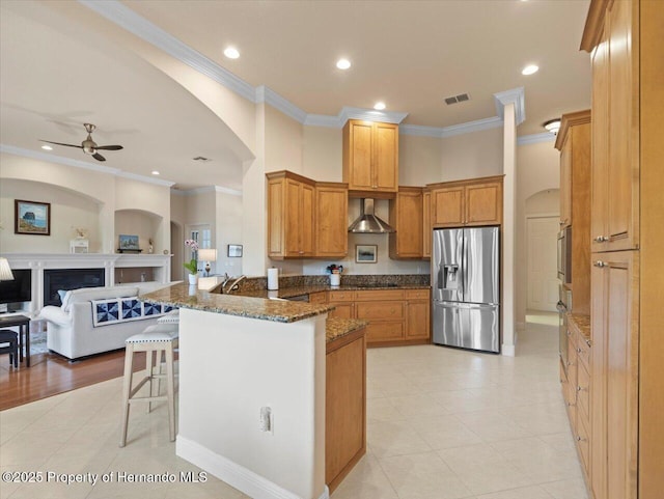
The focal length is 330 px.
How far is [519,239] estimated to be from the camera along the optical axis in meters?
5.62

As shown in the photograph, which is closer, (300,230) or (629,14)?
(629,14)

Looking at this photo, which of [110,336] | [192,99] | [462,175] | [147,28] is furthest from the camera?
[462,175]

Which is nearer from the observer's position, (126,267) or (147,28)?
(147,28)

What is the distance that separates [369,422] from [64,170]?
7.90 metres

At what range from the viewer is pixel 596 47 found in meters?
1.70

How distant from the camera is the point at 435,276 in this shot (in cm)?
478

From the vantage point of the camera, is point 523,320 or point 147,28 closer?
point 147,28

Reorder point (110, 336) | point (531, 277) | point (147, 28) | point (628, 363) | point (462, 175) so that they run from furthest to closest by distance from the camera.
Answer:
point (531, 277)
point (462, 175)
point (110, 336)
point (147, 28)
point (628, 363)

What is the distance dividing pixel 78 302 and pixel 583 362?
515 cm

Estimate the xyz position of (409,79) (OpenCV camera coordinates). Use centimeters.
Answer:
(94, -208, 400)

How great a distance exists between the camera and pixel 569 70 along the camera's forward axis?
3.78m

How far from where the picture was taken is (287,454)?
166 centimetres

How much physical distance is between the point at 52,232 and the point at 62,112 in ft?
11.7

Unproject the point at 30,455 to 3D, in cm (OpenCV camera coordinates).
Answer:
(-201, 138, 219)

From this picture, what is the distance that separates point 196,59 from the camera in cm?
346

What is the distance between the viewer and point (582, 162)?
2498 mm

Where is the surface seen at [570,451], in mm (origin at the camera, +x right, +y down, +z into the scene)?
(1610, 1368, 2213)

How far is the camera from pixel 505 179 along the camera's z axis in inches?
172

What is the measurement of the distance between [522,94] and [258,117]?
3481 mm

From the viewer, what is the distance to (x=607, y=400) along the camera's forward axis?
1.39 metres

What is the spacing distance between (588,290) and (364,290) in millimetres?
2694

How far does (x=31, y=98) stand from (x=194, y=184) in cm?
508
